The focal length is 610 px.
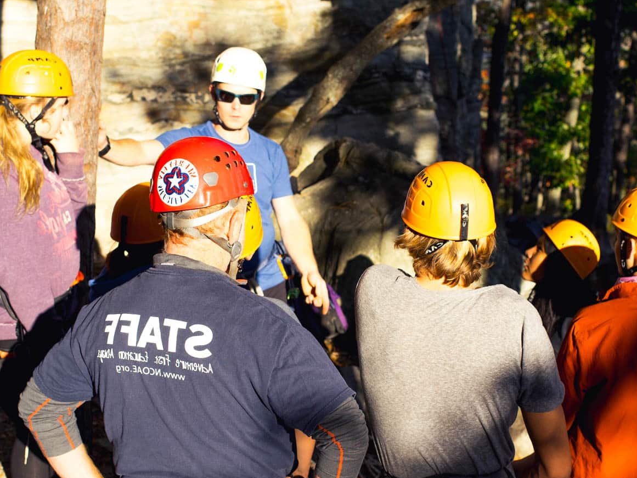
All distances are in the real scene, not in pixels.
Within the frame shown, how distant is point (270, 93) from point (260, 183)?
6.17m

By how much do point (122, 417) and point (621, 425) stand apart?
1.90 metres

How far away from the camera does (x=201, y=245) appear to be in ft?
6.86

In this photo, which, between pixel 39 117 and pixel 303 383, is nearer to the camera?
pixel 303 383

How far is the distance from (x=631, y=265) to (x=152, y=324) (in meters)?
2.23

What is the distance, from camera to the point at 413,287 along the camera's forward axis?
2.26 metres

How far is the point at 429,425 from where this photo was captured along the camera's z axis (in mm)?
2227

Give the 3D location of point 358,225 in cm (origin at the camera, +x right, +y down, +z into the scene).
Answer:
(46, -15, 714)

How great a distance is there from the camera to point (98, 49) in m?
3.97

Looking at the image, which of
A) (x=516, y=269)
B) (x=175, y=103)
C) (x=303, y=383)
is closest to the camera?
(x=303, y=383)

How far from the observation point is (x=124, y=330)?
192 cm

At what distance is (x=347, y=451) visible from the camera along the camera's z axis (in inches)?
81.6

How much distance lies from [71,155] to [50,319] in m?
0.93

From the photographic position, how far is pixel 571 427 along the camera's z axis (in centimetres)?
260

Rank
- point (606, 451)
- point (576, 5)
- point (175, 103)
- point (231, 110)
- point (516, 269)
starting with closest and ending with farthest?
point (606, 451) → point (231, 110) → point (516, 269) → point (175, 103) → point (576, 5)

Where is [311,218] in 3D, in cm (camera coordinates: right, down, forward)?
(-8, -25, 756)

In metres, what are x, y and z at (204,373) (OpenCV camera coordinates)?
(-0.34, 0.41, 1.86)

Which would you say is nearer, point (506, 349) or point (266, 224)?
point (506, 349)

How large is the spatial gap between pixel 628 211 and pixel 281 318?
200 cm

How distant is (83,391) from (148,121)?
773cm

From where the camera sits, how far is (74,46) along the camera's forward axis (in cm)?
380

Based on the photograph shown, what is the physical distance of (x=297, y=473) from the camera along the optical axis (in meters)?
2.55

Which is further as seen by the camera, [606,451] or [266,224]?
[266,224]
